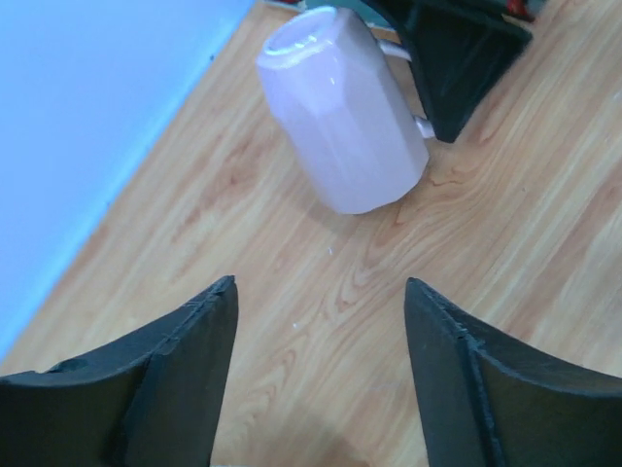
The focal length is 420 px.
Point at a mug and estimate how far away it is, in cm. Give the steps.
Position in the image: (338, 104)
Endpoints: (290, 139), (395, 81)
Size in pixels = √((395 - 290)² + (139 - 81)²) = 120 px
Real size ≈ 6.9 cm
Distance = focal length · real size / size in pixels = 420 · 6.9 / 120 = 24.1 cm
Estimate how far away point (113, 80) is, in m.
0.469
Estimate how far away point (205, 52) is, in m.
0.522
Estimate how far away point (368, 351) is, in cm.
29.3
